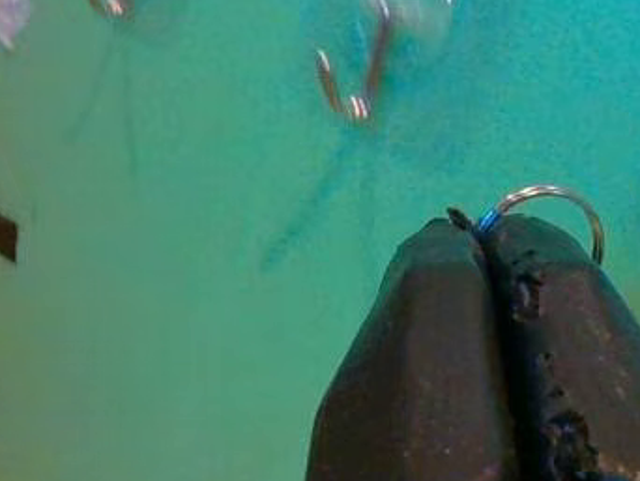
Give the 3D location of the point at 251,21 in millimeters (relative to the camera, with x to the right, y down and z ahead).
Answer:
(-21, -67, 231)

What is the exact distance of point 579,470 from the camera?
0.197ft

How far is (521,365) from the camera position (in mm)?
69

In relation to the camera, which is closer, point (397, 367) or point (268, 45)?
point (397, 367)

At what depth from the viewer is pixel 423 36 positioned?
187mm

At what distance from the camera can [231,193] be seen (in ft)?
0.795

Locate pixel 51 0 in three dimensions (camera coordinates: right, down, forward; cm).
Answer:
(-10.7, -9.7, 31.2)

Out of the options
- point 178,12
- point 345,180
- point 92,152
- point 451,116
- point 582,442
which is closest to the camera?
point 582,442

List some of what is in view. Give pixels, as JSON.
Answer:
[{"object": "silver key ring", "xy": [551, 210]}]

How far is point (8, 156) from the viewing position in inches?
13.54

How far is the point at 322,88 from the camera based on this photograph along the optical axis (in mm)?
212

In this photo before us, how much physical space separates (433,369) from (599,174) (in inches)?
4.23

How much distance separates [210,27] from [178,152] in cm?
4.3

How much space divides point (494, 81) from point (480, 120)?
0.033ft

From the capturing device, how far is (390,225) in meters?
0.198

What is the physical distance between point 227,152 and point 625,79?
0.130 metres

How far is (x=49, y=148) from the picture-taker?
0.318 metres

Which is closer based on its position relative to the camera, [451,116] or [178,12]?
[451,116]
